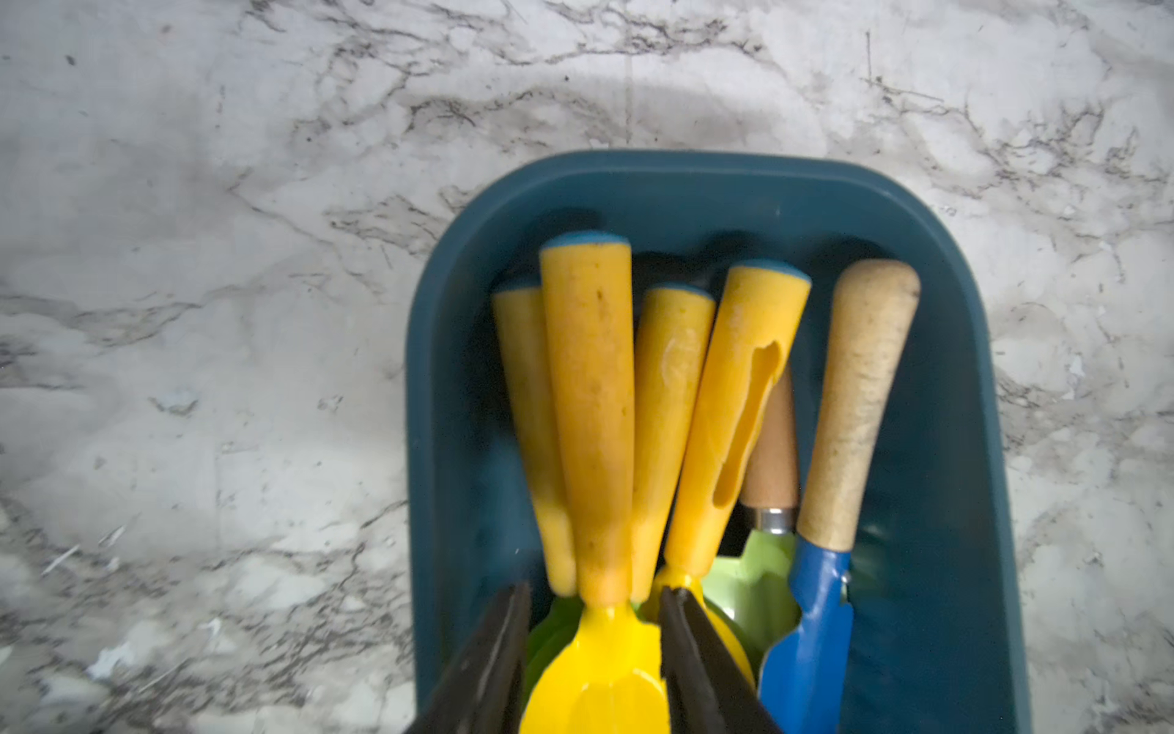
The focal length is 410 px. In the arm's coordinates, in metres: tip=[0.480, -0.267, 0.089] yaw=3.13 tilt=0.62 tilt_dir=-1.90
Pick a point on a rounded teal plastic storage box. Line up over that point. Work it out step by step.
Rounded teal plastic storage box: at (697, 169)
Spot straight below the gripper: (571, 564)
Offset right in the picture: about 0.029 m
Offset up in the picture: about 0.101 m
Picture right, in the arm's axes = (cos(yaw), sin(yaw)) = (cos(3.13), sin(3.13)) = (-1.000, 0.012)
Picture up, in the arm's axes = (-sin(yaw), cos(yaw)) = (-0.012, -1.000)
Move = offset right * picture right + offset up * picture up = 0.029 * (-1.000, 0.012) + 0.101 * (-0.012, -1.000) = (-0.030, -0.101) m
New position = tip + move = (0.480, -0.267) + (-0.030, -0.101) = (0.450, -0.368) m
Distance to move = sqrt((-0.030)^2 + (-0.101)^2) = 0.105 m
Lined up already (within 0.02 m)? 0.105 >= 0.02, so no
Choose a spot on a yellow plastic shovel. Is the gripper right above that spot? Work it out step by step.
Yellow plastic shovel: at (590, 413)
Spot straight below the gripper: (571, 564)
Offset right in the picture: about 0.003 m
Offset up in the picture: about 0.042 m
Picture right, in the arm's axes = (cos(yaw), sin(yaw)) = (cos(3.13), sin(3.13)) = (-1.000, 0.012)
Picture up, in the arm's axes = (-sin(yaw), cos(yaw)) = (-0.012, -1.000)
Move = offset right * picture right + offset up * picture up = 0.003 * (-1.000, 0.012) + 0.042 * (-0.012, -1.000) = (-0.004, -0.042) m
New position = tip + move = (0.480, -0.267) + (-0.004, -0.042) = (0.476, -0.309) m
Distance to move = sqrt((-0.004)^2 + (-0.042)^2) = 0.042 m
Lined up (within 0.02 m)? 0.042 >= 0.02, so no
